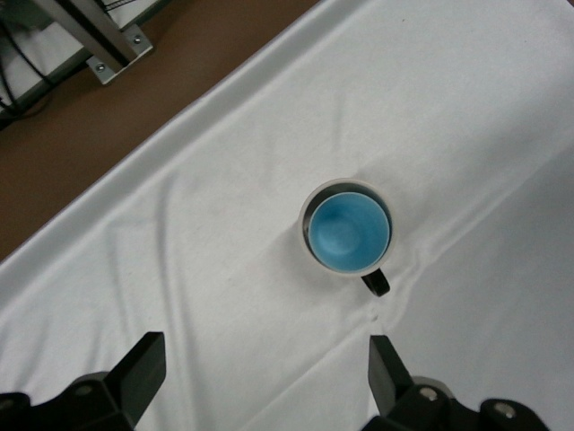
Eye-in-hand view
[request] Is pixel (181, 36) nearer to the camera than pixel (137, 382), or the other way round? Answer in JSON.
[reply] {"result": "pixel (137, 382)"}
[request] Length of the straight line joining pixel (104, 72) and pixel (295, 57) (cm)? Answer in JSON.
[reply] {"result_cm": 24.3}
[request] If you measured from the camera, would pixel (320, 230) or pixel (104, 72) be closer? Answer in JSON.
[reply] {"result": "pixel (320, 230)"}
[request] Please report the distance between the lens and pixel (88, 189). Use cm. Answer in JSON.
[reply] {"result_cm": 42.6}
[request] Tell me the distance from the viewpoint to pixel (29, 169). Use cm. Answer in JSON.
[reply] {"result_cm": 44.0}
